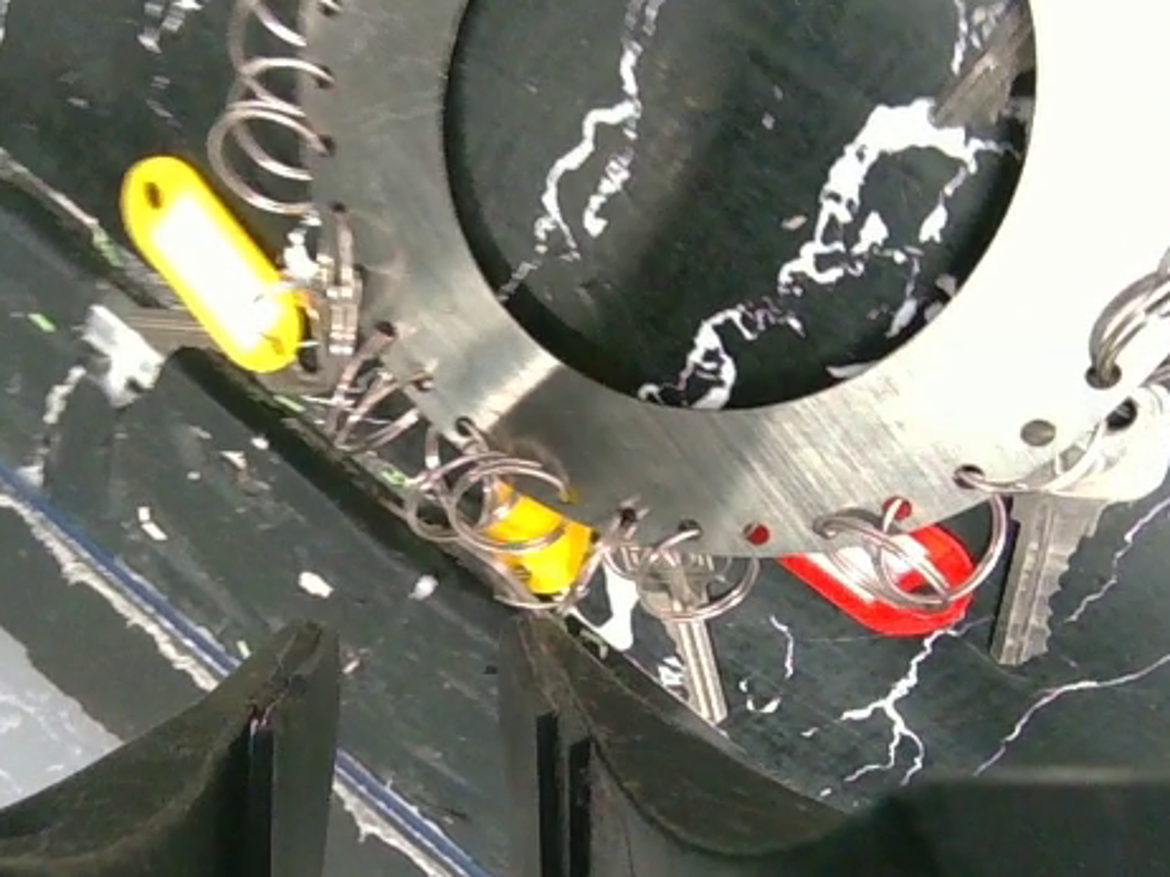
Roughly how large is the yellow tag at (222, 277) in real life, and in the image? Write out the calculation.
True size: about 5.0 cm
Endpoints: (131, 168), (292, 361)
Apparent size = sqrt((292 - 131)^2 + (361 - 168)^2) = 251 px
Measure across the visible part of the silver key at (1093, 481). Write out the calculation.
True size: about 4.4 cm
Endpoints: (997, 618), (1160, 388)
Apparent size = sqrt((1160 - 997)^2 + (618 - 388)^2) = 282 px
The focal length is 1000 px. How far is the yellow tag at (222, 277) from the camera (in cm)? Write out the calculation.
Depth = focal length * true size / apparent size = 1000 * 5.0 / 251 = 19.9 cm
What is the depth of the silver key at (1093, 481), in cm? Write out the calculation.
Depth = focal length * true size / apparent size = 1000 * 4.4 / 282 = 15.6 cm
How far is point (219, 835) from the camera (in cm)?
7.7
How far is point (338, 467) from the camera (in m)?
0.226
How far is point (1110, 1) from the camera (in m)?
0.126
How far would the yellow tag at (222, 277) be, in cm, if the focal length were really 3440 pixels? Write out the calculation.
Depth = focal length * true size / apparent size = 3440 * 5.0 / 251 = 68.5 cm
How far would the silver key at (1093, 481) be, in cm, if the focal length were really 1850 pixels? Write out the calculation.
Depth = focal length * true size / apparent size = 1850 * 4.4 / 282 = 28.9 cm
